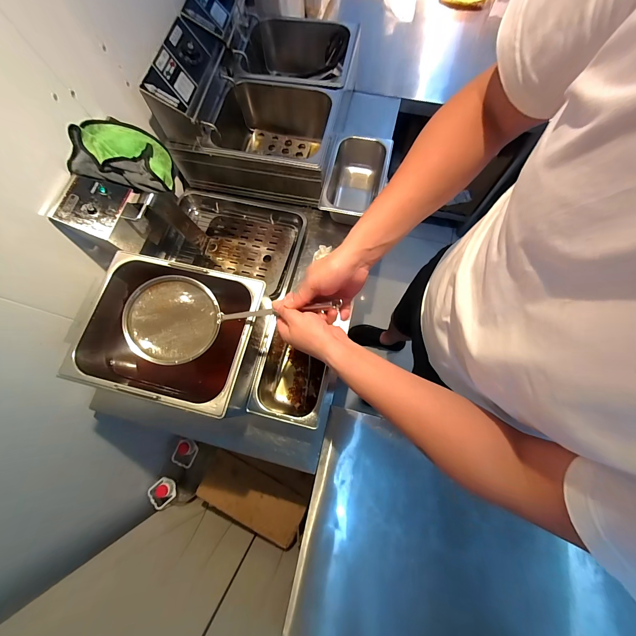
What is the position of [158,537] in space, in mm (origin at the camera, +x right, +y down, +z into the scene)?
(-527, 725, 931)

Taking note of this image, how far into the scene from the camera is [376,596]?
1.965ft

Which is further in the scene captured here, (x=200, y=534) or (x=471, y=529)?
(x=200, y=534)

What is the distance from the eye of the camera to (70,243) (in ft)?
2.059

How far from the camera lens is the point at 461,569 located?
0.639 meters

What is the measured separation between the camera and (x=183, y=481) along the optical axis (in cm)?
129.3

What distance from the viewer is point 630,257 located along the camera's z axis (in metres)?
0.175

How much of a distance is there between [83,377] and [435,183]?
0.669 m

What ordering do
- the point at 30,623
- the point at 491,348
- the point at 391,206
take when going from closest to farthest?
1. the point at 491,348
2. the point at 391,206
3. the point at 30,623

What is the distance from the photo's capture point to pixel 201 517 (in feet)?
3.709

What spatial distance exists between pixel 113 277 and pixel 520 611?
1.138m

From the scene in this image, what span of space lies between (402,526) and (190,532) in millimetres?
789

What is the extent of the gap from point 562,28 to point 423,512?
79.7 centimetres

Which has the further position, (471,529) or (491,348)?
(471,529)

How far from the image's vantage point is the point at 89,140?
573mm

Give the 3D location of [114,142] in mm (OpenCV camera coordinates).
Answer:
(-417, -361, 578)

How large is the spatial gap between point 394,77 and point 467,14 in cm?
44.8

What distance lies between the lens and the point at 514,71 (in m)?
0.284

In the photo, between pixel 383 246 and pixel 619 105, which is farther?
pixel 383 246

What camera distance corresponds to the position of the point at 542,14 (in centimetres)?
24.6

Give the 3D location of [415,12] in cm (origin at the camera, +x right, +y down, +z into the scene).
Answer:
(36.7, -114.7, 105.7)

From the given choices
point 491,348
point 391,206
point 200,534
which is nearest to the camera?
point 491,348

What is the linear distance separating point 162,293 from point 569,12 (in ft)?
1.992
